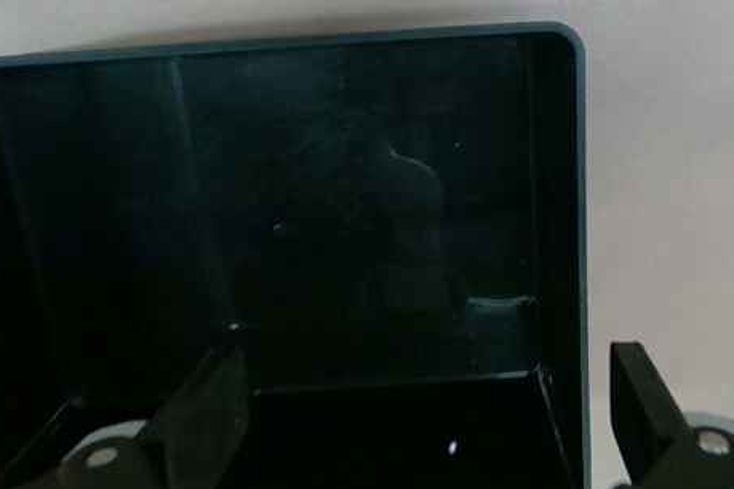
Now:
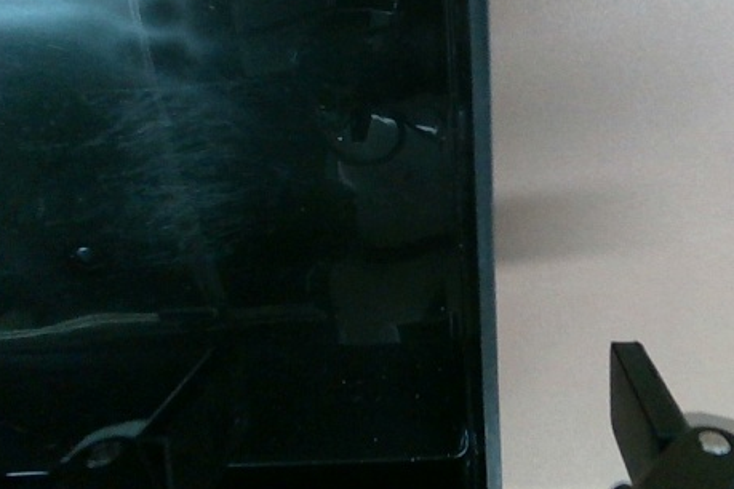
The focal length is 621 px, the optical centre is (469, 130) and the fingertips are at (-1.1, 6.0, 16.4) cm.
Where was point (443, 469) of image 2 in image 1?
[525, 384]
